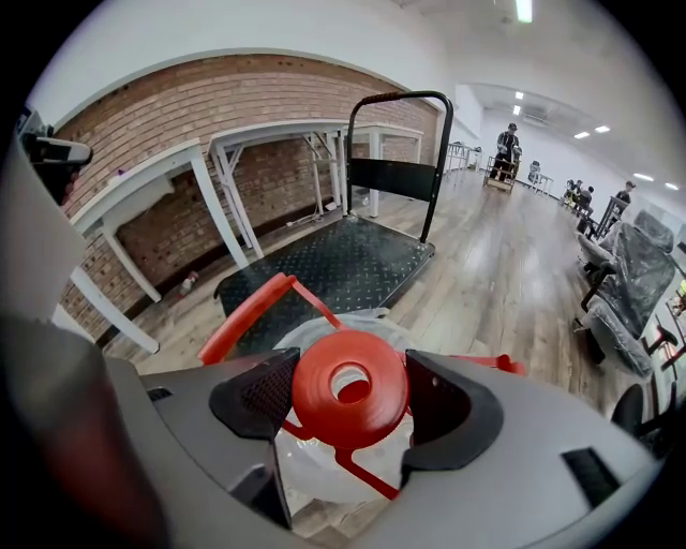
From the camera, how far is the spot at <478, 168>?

It's roughly 3.926 m from the lens.

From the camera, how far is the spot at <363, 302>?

It's roughly 0.528 m from the lens.

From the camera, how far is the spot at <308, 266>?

It's roughly 0.671 m from the lens.

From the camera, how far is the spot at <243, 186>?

It's roughly 0.983 m from the lens.

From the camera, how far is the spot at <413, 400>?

It's roughly 0.070 m from the lens.

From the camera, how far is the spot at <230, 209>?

It's roughly 0.994 m from the lens.

